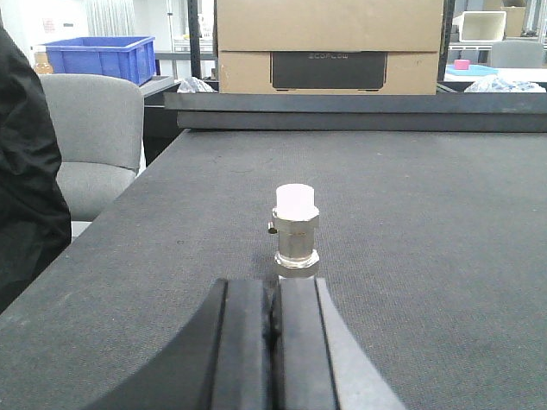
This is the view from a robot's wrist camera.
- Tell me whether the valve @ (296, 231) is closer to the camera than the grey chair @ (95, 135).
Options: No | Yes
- Yes
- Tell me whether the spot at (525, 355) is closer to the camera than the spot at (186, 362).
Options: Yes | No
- No
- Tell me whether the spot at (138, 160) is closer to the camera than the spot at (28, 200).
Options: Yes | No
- No
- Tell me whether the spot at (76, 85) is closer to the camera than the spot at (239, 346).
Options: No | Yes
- No
